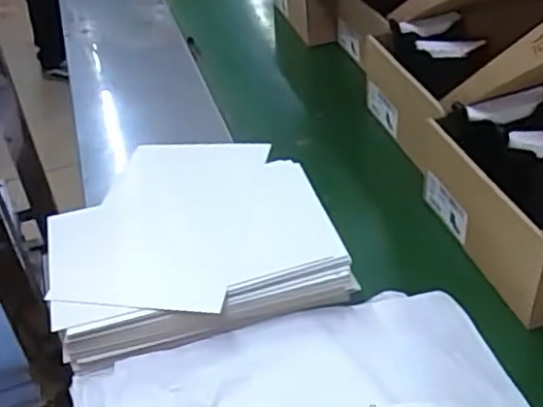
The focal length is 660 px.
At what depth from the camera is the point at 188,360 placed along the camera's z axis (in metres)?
0.67

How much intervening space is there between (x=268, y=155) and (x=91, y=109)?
485 millimetres

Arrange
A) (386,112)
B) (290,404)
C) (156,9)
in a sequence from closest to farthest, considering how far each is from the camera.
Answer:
(290,404)
(386,112)
(156,9)

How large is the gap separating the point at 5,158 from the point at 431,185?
2.212ft

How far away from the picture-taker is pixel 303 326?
2.281 ft

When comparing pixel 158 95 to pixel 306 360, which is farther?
pixel 158 95

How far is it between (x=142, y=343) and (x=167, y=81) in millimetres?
1036

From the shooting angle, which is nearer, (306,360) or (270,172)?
(306,360)

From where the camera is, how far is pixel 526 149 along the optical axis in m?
0.72

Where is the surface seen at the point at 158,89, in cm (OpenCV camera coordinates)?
(-28.1, -28.4, 163.7)

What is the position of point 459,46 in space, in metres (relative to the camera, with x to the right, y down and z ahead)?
(0.263, -0.221, 0.923)

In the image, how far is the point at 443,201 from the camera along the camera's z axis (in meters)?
0.85

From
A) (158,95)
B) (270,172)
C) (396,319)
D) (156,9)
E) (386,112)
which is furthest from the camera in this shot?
(158,95)

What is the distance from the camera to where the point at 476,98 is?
2.432 feet

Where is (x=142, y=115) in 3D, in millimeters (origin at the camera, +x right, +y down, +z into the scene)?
(-341, -232, 1735)

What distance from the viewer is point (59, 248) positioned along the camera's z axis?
31.15 inches

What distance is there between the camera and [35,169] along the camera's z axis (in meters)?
1.12

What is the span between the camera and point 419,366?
0.67m

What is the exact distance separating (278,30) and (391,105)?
0.70 meters

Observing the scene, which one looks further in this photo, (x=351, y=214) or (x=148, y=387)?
(x=351, y=214)

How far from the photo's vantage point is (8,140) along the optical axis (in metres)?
1.05

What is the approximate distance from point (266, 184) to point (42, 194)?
49.3 cm

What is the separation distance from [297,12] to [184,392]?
0.91m
